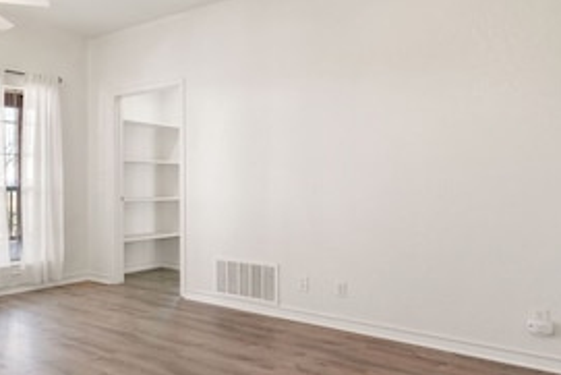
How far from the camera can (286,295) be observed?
485 centimetres

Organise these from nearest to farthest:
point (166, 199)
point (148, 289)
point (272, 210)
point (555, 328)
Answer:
point (555, 328) → point (272, 210) → point (148, 289) → point (166, 199)

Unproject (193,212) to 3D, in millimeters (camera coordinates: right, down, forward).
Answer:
(-938, 260, 5368)

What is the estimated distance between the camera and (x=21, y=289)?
5.30 m

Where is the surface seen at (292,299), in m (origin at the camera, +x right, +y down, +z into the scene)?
(0.05, 1.00, 4.82)

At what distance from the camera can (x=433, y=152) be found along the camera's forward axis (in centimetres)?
423

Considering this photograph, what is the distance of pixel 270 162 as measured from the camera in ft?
16.2

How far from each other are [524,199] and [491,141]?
0.44 metres

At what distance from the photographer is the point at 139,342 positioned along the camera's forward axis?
12.6 feet

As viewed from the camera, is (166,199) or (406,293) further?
(166,199)

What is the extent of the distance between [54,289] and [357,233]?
11.0 ft

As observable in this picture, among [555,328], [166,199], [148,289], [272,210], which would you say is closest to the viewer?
[555,328]

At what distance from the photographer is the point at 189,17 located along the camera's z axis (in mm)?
5440

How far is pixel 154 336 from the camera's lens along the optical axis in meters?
4.03

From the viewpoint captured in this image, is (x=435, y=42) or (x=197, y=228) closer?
(x=435, y=42)

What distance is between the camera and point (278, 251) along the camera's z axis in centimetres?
489

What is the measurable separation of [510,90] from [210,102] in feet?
8.42

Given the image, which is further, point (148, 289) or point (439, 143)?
point (148, 289)

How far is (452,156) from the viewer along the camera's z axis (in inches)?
164

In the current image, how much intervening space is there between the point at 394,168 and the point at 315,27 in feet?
4.59

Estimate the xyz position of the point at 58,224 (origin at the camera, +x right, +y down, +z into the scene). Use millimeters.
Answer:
(-2548, 431, 5606)

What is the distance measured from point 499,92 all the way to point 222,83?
2375mm

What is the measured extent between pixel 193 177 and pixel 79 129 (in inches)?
71.6
